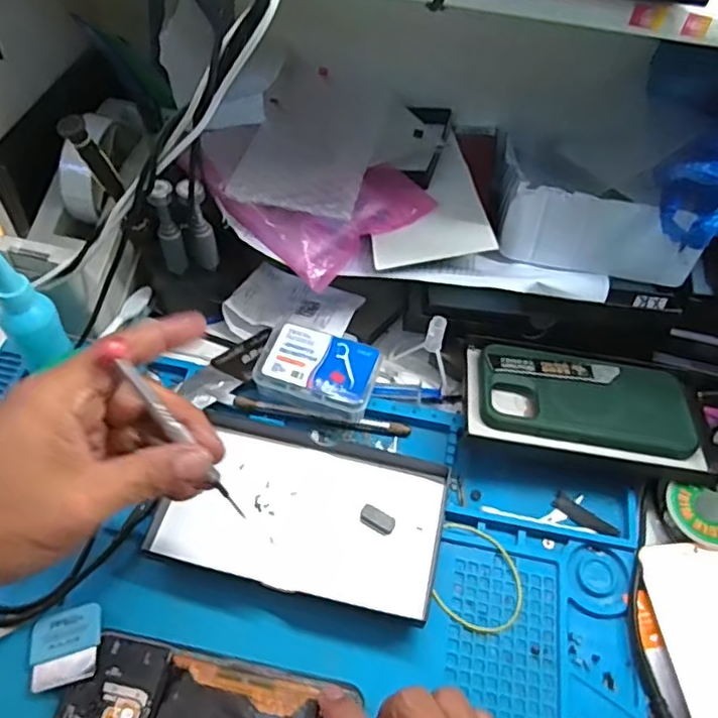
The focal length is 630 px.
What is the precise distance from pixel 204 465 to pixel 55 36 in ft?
1.482

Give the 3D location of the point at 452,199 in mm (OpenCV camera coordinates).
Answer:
(70, -120, 470)

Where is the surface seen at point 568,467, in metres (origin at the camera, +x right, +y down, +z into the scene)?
(0.146, 0.076, 0.436)

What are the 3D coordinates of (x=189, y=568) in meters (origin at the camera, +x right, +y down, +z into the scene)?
(-0.105, 0.130, 0.387)

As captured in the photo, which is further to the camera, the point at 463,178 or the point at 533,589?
the point at 463,178

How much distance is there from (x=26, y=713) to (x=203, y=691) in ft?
0.314

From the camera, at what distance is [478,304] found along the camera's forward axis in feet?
1.508

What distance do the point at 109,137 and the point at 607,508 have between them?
17.70 inches

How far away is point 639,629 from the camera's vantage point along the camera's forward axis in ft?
1.250

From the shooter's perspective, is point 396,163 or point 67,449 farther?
point 396,163

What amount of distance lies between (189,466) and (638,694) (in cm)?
28.9

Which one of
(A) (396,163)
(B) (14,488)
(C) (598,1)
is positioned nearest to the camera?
(B) (14,488)

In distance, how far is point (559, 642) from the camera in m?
0.378

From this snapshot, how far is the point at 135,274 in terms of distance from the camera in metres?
0.497

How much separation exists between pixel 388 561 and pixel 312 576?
48 mm

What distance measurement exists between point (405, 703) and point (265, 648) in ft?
0.331

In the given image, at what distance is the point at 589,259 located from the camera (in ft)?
1.450

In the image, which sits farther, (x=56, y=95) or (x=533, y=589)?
(x=56, y=95)

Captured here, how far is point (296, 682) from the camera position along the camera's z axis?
352mm

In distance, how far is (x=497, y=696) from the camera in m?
0.360

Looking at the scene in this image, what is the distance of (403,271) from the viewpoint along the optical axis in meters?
0.440

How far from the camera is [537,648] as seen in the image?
14.78 inches

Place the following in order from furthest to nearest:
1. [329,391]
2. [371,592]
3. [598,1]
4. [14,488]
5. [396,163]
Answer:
1. [396,163]
2. [329,391]
3. [371,592]
4. [598,1]
5. [14,488]
